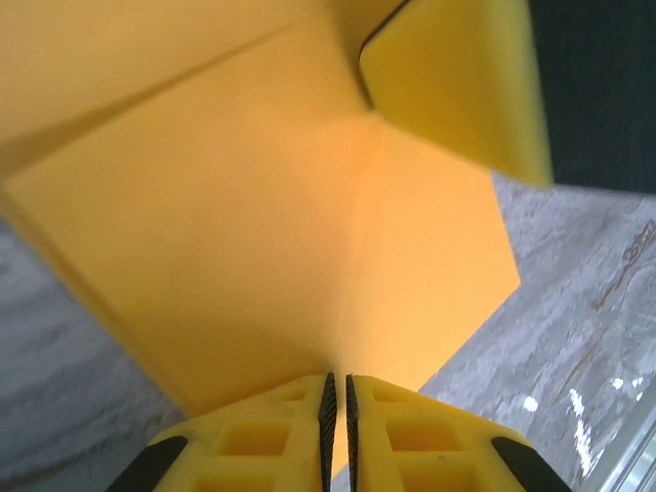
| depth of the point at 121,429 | 2.8 inches. |
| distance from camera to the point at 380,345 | 4.0 inches. |
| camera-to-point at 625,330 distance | 7.0 inches. |
